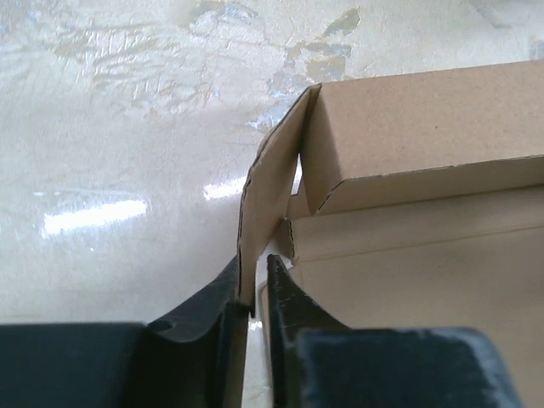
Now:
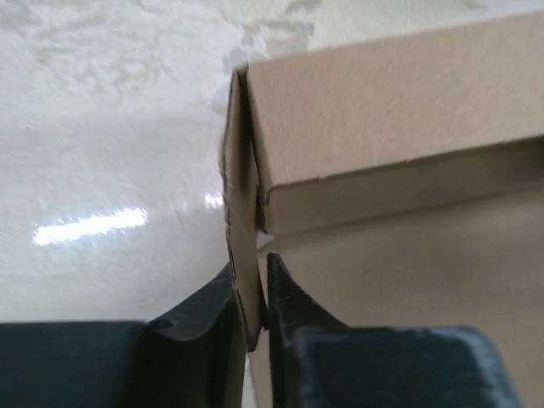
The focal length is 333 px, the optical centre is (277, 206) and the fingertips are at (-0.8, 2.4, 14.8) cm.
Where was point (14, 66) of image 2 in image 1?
[71, 91]
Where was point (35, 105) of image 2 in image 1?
[91, 128]
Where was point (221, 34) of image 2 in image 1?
[264, 56]
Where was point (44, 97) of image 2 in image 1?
[101, 120]
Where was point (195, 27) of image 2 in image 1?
[240, 50]
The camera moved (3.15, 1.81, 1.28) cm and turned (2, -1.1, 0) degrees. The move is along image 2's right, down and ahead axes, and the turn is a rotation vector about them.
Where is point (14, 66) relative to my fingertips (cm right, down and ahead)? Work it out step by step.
Match in image 1: (71, 91)
Lens distortion: small
With the camera's turn undone = (71, 91) rotated by (-2, 1.1, 0) degrees = (82, 105)
Parallax in x = 82 - 14 = 68 px
Pixels from centre = 82 - 277 = -195 px
Depth = (focal length · move right - pixels from centre · move ahead) / parallax = (333 · 3.15 - (-195) · 1.28) / 68 = (1048.95 - (-249.6)) / 68 = 1298.55 / 68 = 19.1 cm
Right of the camera ≈ -15.3 cm
Down from the camera ≈ -8.1 cm
From the fingertips = (right, down, depth) - fingertips = (-15.3, -8.1, 19.1) - (-0.8, 2.4, 14.8) = (-14.5, -10.5, 4.3) cm
Between the fingers? no
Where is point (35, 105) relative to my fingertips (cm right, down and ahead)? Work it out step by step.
Match in image 1: (91, 128)
Lens distortion: small
With the camera's turn undone = (91, 128) rotated by (-2, 1.1, 0) degrees = (101, 141)
Parallax in x = 101 - 35 = 66 px
Pixels from centre = 101 - 277 = -176 px
Depth = (focal length · move right - pixels from centre · move ahead) / parallax = (333 · 3.15 - (-176) · 1.28) / 66 = (1048.95 - (-225.28)) / 66 = 1274.23 / 66 = 19.3 cm
Right of the camera ≈ -14.2 cm
Down from the camera ≈ -6.0 cm
From the fingertips = (right, down, depth) - fingertips = (-14.2, -6.0, 19.3) - (-0.8, 2.4, 14.8) = (-13.4, -8.4, 4.5) cm
Between the fingers? no
